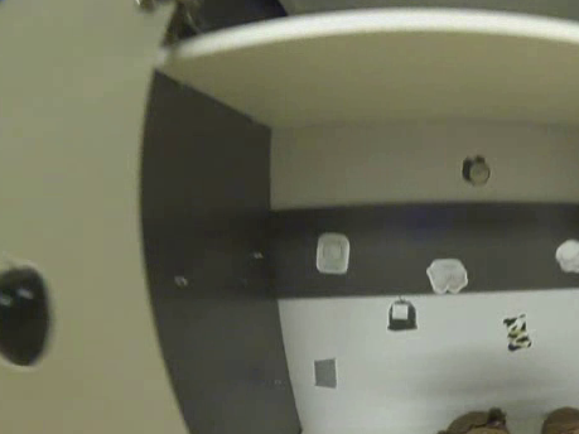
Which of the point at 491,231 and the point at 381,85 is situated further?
the point at 491,231

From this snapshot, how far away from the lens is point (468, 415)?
1.173 feet

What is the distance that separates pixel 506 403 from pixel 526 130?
391 millimetres

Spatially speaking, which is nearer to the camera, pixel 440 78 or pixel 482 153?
pixel 440 78

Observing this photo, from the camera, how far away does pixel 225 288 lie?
356mm

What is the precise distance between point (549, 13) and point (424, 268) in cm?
42.6

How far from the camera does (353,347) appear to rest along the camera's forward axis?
456mm

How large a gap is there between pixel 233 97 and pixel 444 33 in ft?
0.640

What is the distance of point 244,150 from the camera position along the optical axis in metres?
0.417

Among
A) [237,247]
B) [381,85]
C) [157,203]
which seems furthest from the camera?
[237,247]

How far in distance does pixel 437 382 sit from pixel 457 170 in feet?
0.957

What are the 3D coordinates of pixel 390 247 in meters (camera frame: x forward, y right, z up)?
(0.445, 0.114, -0.040)

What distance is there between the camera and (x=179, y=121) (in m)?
0.297

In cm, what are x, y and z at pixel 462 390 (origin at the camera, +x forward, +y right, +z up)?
(41.6, 20.0, -24.2)

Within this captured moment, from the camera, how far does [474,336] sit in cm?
41.3

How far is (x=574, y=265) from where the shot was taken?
0.378 metres

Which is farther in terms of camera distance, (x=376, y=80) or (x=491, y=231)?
(x=491, y=231)

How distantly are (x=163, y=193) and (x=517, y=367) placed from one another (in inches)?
17.36

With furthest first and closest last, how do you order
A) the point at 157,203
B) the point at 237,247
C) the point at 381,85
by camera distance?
the point at 237,247 > the point at 381,85 > the point at 157,203

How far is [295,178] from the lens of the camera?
48.0 centimetres

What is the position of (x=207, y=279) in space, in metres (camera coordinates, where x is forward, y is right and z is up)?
(0.328, -0.070, -0.053)

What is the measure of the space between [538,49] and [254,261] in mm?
340

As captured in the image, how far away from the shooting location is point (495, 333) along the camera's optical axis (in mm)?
406
